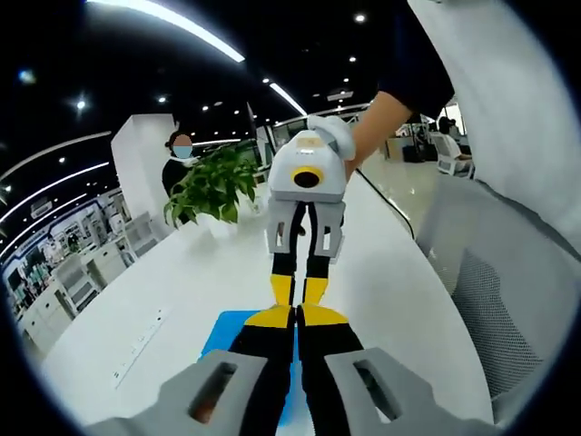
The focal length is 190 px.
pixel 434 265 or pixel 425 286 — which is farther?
pixel 434 265

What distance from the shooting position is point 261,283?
1.301 ft

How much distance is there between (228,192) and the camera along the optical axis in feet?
2.059

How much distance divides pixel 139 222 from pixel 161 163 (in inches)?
49.47

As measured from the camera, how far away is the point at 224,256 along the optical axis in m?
0.566

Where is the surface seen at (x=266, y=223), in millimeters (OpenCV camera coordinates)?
(-110, 21, 747)

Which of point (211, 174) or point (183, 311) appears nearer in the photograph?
point (183, 311)

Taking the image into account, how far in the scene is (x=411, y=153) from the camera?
14.974 feet

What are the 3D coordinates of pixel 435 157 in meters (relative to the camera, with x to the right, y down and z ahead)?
(4.047, -1.748, 4.217)

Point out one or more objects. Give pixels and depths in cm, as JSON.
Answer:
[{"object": "potted plant", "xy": [212, 187], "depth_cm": 58.1}, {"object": "container", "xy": [222, 332], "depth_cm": 23.8}]

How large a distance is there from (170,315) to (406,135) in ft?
20.363

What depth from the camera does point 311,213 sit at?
0.213 meters

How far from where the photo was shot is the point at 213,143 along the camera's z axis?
4740 mm

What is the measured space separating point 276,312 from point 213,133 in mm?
5692

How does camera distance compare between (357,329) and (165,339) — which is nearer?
(357,329)

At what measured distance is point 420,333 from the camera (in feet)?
0.595

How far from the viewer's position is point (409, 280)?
0.925ft

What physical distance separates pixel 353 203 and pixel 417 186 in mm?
3345
